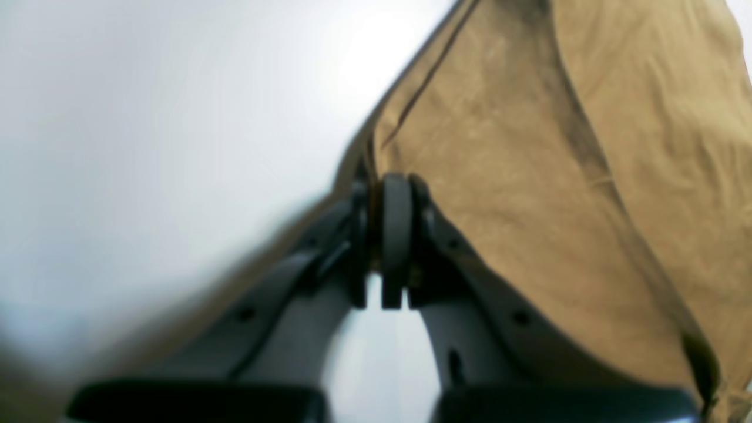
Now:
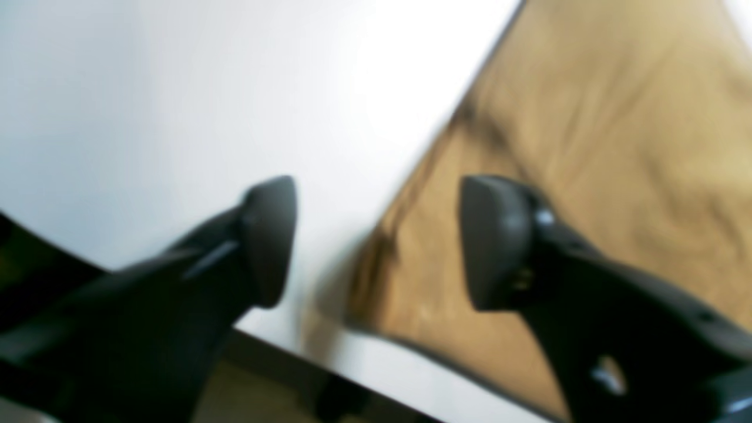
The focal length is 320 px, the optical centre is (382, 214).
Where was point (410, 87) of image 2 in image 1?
[235, 120]
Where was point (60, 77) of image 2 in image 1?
out of view
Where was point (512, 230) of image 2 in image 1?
moved
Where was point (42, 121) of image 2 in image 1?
out of view
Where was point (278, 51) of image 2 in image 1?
out of view
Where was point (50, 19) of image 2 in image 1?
out of view
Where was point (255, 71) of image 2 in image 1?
out of view
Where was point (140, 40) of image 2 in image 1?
out of view
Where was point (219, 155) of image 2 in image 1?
out of view
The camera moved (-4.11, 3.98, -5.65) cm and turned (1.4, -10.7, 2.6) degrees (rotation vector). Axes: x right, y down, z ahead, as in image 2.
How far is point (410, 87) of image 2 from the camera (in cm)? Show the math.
Match in image 1: (235, 120)
Lens distortion: small
Without the rotation = (235, 120) rotated by (-1.4, 10.7, -2.6) degrees = (299, 139)
Disparity in x = 299 − 410 = -111 px
Pixels from centre = 299 − 382 = -83 px
Depth = (focal length × move right − pixels from centre × move ahead) ÷ disparity = (320 × (-4.11) − (-83) × (-5.65)) ÷ (-111) = (-1315.2 − 468.95) ÷ (-111) = -1784.15 ÷ (-111) = 16.1 cm
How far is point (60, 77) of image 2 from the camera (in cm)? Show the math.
Match in image 1: out of view, so can't triangulate
Estimated depth ≈ 12.6 cm
